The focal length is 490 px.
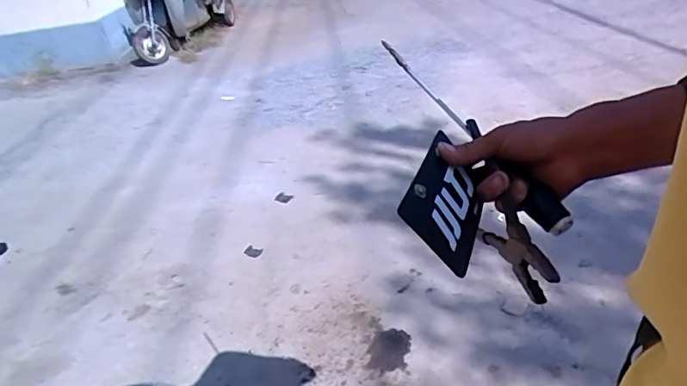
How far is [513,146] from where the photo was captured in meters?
0.457

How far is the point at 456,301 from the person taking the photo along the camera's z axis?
1709 millimetres

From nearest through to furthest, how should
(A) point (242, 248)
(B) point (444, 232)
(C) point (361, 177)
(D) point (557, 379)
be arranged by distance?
(B) point (444, 232)
(D) point (557, 379)
(A) point (242, 248)
(C) point (361, 177)

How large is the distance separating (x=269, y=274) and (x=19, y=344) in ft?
2.803

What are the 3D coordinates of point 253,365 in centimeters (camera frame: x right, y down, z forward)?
(-29.2, 56.0, 159.1)

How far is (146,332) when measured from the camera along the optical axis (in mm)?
1727

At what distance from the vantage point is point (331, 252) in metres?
2.049

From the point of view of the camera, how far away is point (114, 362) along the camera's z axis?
1560mm

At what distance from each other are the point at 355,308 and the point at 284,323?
260 mm

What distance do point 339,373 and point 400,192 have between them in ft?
3.465

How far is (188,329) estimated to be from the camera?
1.734 m

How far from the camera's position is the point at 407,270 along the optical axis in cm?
188.9

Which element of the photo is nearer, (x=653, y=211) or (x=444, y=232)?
(x=444, y=232)

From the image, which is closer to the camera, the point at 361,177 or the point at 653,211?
the point at 653,211

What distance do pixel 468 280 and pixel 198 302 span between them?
987 millimetres

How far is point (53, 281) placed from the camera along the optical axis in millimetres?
1923

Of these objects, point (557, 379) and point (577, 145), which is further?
point (557, 379)

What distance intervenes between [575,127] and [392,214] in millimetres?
1814

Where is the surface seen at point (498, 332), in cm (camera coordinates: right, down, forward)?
(50.5, 45.2, 159.6)

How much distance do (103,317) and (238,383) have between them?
1.835 feet

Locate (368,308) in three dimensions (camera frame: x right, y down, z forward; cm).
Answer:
(9.1, 41.5, 176.1)

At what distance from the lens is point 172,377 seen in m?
1.561

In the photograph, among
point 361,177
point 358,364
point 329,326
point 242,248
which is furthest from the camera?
point 361,177
